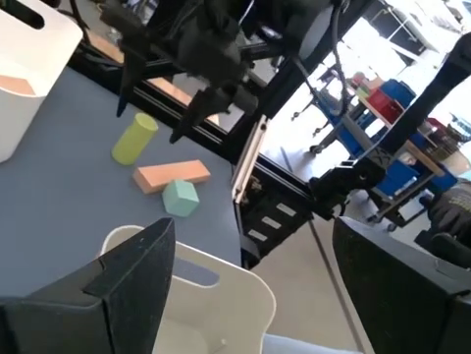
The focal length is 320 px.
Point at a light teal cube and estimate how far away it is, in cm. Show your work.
Position in the image: (182, 201)
Opposite edges: (175, 180), (184, 216)
Apparent size = √((184 - 175)² + (216 - 180)²) = 37 px
True size ≈ 4.4 cm
Depth = focal length · true size / apparent size = 320 · 4.4 / 37 = 38.1 cm
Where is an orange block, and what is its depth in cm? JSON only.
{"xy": [153, 177], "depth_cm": 37.2}
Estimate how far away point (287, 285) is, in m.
1.891
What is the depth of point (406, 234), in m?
3.559
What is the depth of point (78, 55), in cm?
45.8
